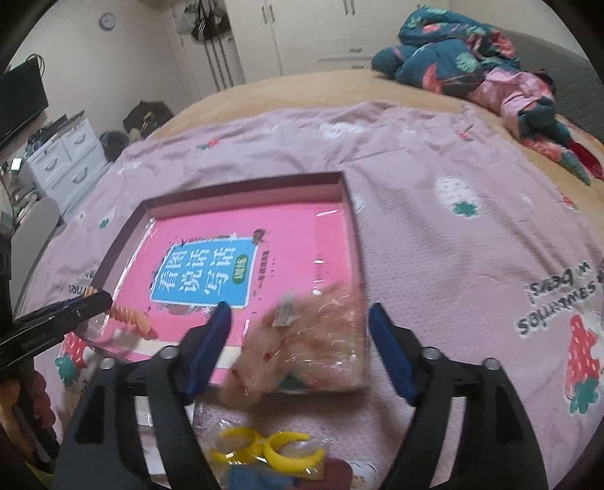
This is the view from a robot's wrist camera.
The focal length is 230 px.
depth of the spot at pixel <422, 110>
Answer in millimetres. Reply in plain English.
It's 441 mm away.
How far back from the lens is the pink strawberry sheet @ <453, 245> (millimetres)? Reply in plain English.
193 mm.
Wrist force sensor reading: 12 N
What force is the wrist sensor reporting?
The wrist sensor is reporting 12 N.
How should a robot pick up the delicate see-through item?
Gently, with a light grip to avoid tearing it.
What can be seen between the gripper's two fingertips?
A sheer, pinkish, crumpled-looking item is between the fingertips, though it isn't clear whether they are gripping it.
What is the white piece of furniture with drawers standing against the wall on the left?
It is a small white chest of drawers.
depth of the spot at pixel <352, 210> relative to the spot at pixel <201, 434>, how much more
Answer in millimetres. Reply in plain English.
It's 90 mm farther away.
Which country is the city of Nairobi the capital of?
Kenya
